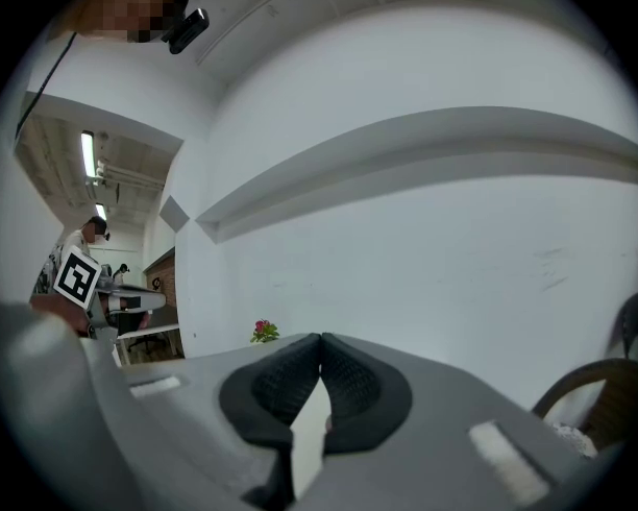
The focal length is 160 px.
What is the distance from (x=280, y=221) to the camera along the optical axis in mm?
711

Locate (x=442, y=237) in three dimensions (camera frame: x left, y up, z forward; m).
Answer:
(-0.378, 0.056, 0.407)

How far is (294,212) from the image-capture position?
2.218 ft

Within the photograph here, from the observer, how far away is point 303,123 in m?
0.48

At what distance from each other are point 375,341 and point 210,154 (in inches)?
57.66

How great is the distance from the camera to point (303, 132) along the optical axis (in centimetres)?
47.1

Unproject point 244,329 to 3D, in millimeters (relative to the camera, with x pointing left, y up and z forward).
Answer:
(426, -420, 805)

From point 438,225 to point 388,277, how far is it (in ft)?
0.76

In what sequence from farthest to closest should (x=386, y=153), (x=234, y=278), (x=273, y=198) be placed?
1. (x=234, y=278)
2. (x=273, y=198)
3. (x=386, y=153)

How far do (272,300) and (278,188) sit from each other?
527mm

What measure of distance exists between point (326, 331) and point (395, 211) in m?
0.50

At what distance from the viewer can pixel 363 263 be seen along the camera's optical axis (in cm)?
52.1

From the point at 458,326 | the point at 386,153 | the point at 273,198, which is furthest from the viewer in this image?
the point at 273,198

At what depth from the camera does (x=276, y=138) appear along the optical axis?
537 millimetres

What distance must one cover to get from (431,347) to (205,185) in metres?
1.38

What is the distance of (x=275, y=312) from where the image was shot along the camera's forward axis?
27.30 inches

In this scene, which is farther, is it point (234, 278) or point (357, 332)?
point (234, 278)

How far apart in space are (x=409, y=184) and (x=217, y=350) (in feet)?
4.61

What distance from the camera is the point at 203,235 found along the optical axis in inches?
36.78

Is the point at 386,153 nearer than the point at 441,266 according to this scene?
No

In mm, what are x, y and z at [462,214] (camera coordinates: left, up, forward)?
(-443, 128, 378)

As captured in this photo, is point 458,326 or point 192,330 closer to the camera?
point 458,326

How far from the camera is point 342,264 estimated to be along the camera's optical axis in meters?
0.56
